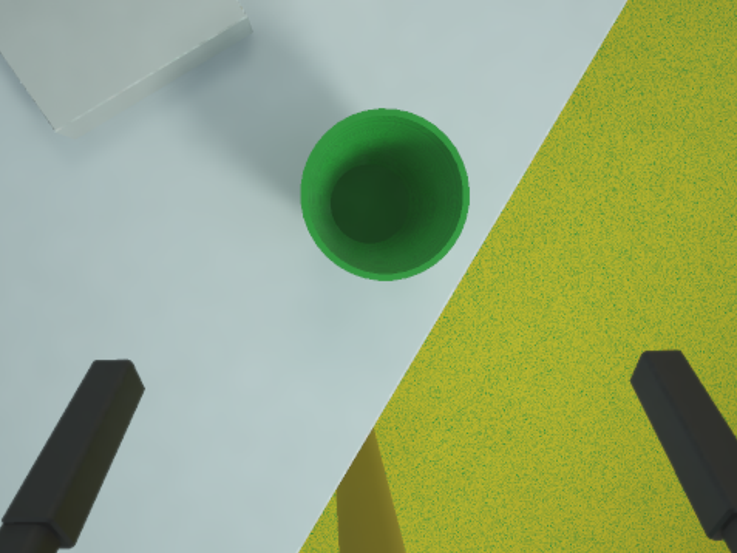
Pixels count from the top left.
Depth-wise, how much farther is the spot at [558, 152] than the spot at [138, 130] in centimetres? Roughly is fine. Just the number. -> 80
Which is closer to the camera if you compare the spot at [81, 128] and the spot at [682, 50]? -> spot at [81, 128]
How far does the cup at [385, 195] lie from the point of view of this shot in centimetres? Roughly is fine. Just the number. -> 30
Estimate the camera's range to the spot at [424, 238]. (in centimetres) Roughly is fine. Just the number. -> 25
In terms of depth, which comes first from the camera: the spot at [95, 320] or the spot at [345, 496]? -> spot at [95, 320]
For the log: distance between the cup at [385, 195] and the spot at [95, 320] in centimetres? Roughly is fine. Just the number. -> 18
